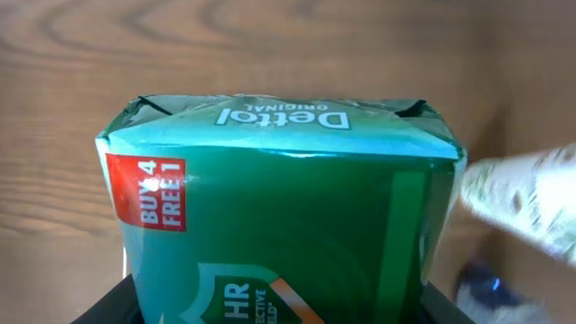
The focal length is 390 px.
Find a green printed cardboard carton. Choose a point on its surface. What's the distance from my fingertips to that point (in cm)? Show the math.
Where the fingertips would meet: at (277, 281), depth ≈ 9.5 cm
Green printed cardboard carton: at (283, 196), depth ≈ 5.5 cm
Ahead = object depth - fingertip depth = 5.5 - 9.5 = -4.0 cm
Right of the fingertips ≈ 0.1 cm
Down from the fingertips ≈ -2.7 cm
Straight-line distance = sqrt(ahead^2 + right^2 + down^2) = sqrt((-4.0)^2 + 0.1^2 + (-2.7)^2) = 4.8 cm
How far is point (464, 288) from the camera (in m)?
0.371
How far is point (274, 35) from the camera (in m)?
0.417
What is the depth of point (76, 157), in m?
0.440
